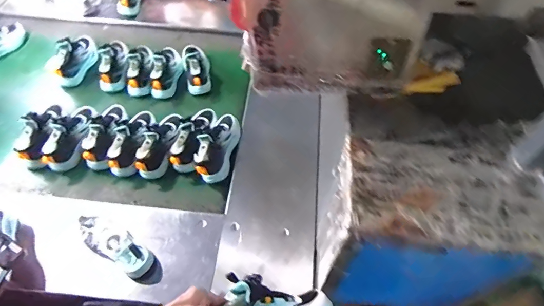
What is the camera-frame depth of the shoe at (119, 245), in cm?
88.0
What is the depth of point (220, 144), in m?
1.01
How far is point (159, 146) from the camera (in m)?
1.02
